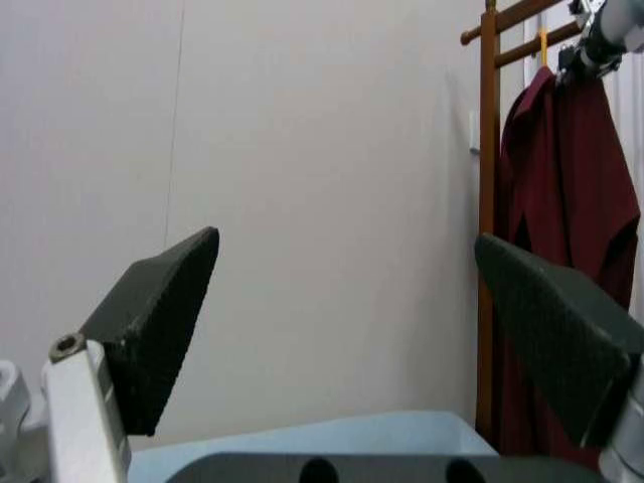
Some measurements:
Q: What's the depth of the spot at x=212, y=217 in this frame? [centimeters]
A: Roughly 60.4 centimeters.
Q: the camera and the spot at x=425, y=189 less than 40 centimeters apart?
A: no
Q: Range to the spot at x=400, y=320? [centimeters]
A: Its depth is about 82.4 centimeters.
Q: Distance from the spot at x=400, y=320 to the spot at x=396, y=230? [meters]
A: My estimate is 0.171 meters.
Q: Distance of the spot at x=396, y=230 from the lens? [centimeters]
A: Maybe 82.8 centimeters.
